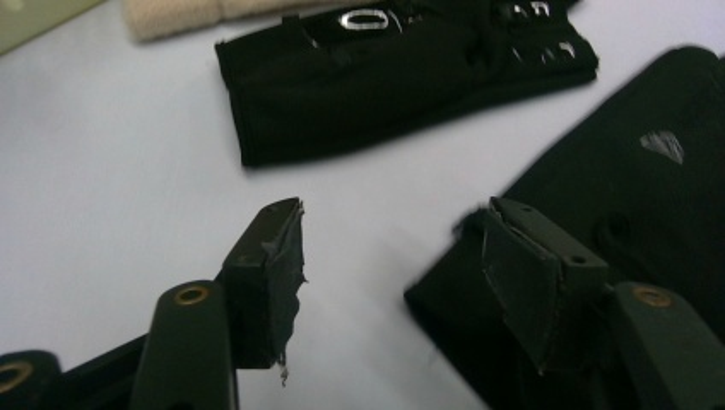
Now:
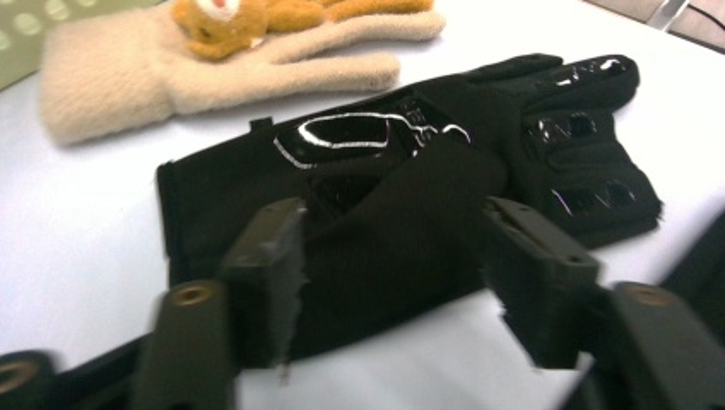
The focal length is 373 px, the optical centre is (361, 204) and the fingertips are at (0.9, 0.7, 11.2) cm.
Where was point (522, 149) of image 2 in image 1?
[490, 23]
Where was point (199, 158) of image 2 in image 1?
[246, 39]
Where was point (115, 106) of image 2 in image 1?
[180, 6]
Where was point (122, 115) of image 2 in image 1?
[184, 14]
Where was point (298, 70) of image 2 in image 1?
out of view
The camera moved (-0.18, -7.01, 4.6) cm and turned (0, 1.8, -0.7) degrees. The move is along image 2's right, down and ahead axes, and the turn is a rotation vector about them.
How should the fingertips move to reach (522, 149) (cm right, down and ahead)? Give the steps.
Match in image 1: (490, 23)
Lens distortion: small
Without the rotation = (490, 23) rotated by (0, -1.8, 0.7) degrees = (479, 26)
Disparity in y = 26 - 149 = -123 px
Pixels from centre = 26 - 204 = -178 px
Depth = (focal length * move down - pixels from centre * move ahead) / disparity = (373 * (-7.01) - (-178) * 4.6) / (-123) = (-2614.73 - (-818.8)) / (-123) = -1795.93 / (-123) = 14.6 cm
Right of the camera = (x - centre x) * depth / focal length = (522 - 361) * 14.6 / 373 = 6.3 cm
Down from the camera = (y - centre y) * depth / focal length = (149 - 204) * 14.6 / 373 = -2.2 cm
Offset = (right, down, depth) - fingertips = (6.3, -2.2, 14.6) - (0.9, 0.7, 11.2) = (5.4, -2.9, 3.4) cm
Between the fingers? no
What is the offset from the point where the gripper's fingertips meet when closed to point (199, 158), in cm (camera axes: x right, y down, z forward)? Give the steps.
Match in image 1: (246, 39)
Lens distortion: small
Without the rotation = (246, 39) rotated by (0, -1.8, 0.7) degrees = (235, 36)
Disparity in y = 36 - 158 = -122 px
Pixels from centre = 36 - 204 = -168 px
Depth = (focal length * move down - pixels from centre * move ahead) / disparity = (373 * (-7.01) - (-168) * 4.6) / (-122) = (-2614.73 - (-772.8)) / (-122) = -1841.93 / (-122) = 15.1 cm
Right of the camera = (x - centre x) * depth / focal length = (199 - 361) * 15.1 / 373 = -6.6 cm
Down from the camera = (y - centre y) * depth / focal length = (158 - 204) * 15.1 / 373 = -1.9 cm
Offset = (right, down, depth) - fingertips = (-6.6, -1.9, 15.1) - (0.9, 0.7, 11.2) = (-7.5, -2.6, 3.9) cm
Between the fingers? no
